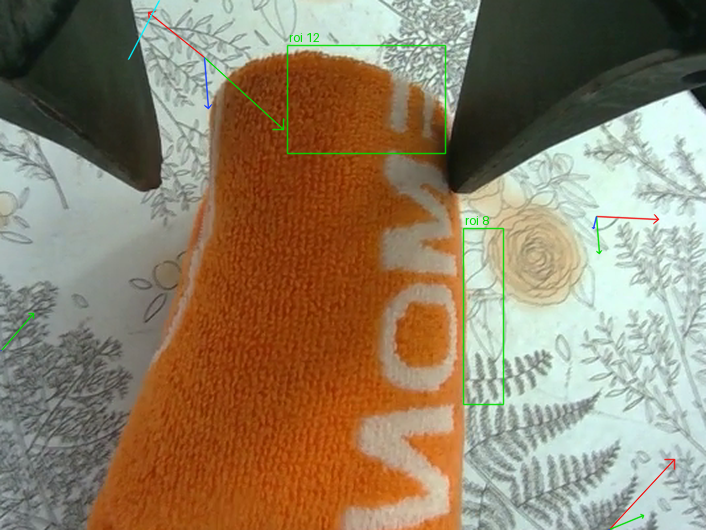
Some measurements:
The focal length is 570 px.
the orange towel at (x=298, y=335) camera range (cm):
12.0
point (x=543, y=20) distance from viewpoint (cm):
9.4
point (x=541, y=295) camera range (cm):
21.8
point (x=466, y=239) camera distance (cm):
21.6
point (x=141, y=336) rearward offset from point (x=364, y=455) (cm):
6.0
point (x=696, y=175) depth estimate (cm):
25.1
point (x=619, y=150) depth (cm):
24.4
